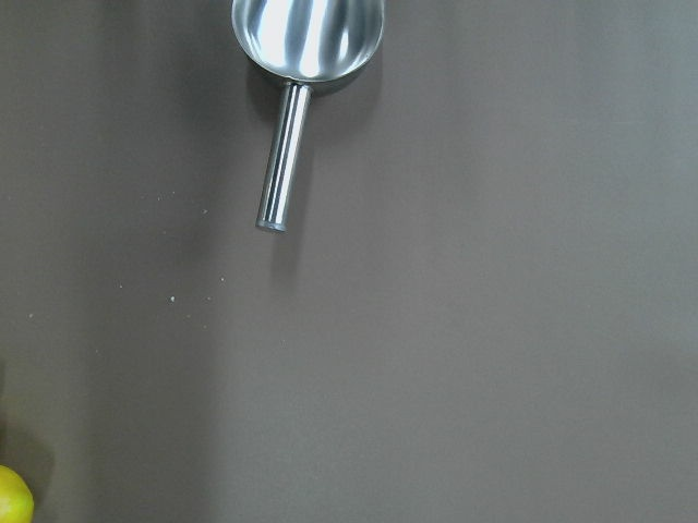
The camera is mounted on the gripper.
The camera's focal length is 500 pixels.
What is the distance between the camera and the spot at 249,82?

approximately 36.1 centimeters

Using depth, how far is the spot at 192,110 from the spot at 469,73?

approximately 20.2 centimeters

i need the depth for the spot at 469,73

approximately 37.0 centimeters

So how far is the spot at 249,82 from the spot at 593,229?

approximately 27.5 centimeters

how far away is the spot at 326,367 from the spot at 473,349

approximately 10.9 centimeters

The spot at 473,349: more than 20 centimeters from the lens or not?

yes

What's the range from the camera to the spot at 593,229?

approximately 37.5 centimeters

